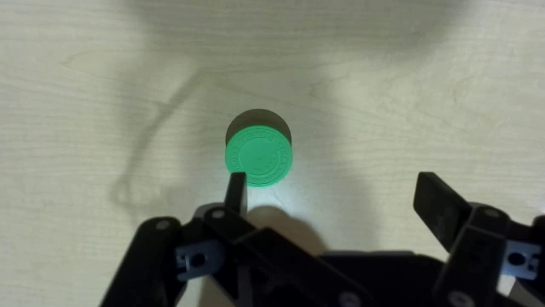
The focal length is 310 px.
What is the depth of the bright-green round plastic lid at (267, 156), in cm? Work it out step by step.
True size: about 6.7 cm
Edge pixels: (225, 156), (292, 156)
Apparent size = 292 - 225 = 67 px
Distance from the camera = focal length * true size / apparent size = 310 * 6.7 / 67 = 31.0 cm
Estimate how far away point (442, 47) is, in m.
0.305
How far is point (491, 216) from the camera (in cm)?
11.5
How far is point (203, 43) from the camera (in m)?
0.295
